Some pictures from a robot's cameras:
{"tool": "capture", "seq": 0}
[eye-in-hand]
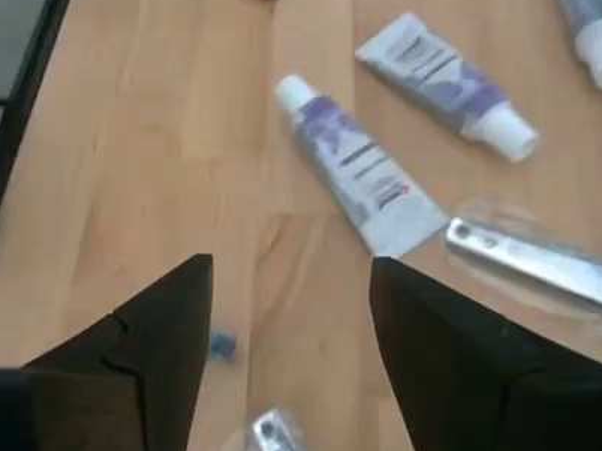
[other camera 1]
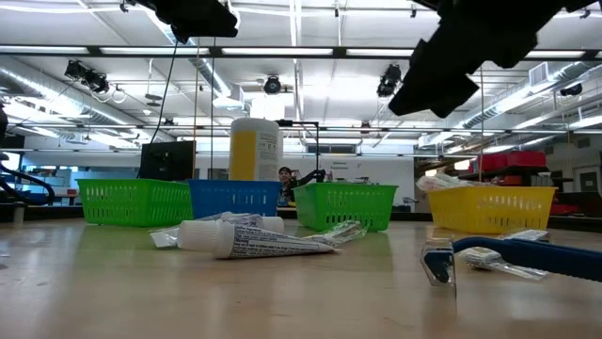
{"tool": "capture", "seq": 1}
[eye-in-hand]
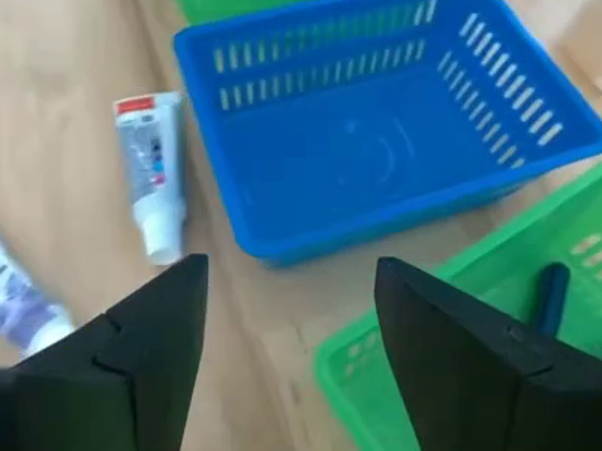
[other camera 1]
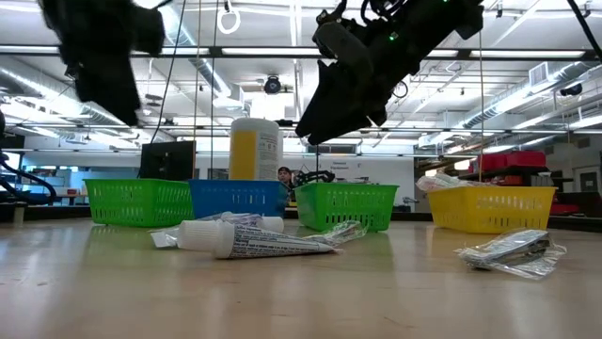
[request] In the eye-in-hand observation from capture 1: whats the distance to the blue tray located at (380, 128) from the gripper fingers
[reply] Approximately 6.6 inches
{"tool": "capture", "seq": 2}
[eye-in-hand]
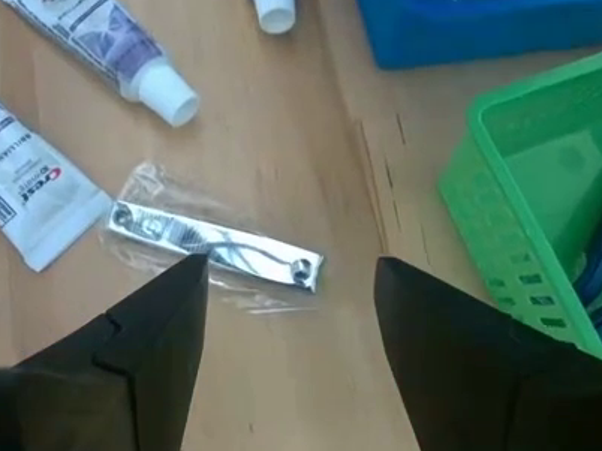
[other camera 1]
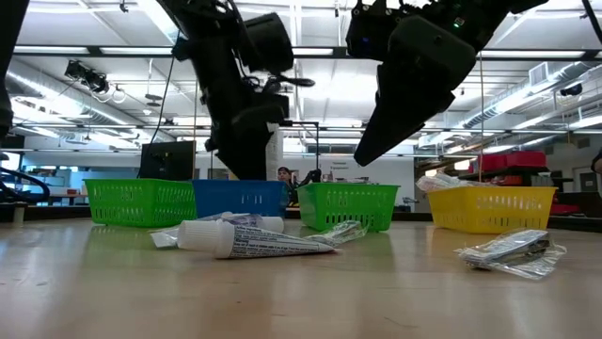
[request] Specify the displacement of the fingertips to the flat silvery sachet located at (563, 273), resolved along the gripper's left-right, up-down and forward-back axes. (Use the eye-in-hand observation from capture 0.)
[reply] Right: 4.2 inches, then down: 1.5 inches, then forward: 2.6 inches
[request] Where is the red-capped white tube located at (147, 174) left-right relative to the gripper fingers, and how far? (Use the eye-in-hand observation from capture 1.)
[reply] Left: 2.4 inches
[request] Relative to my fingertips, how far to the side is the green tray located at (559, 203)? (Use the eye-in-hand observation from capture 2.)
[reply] Right: 4.5 inches
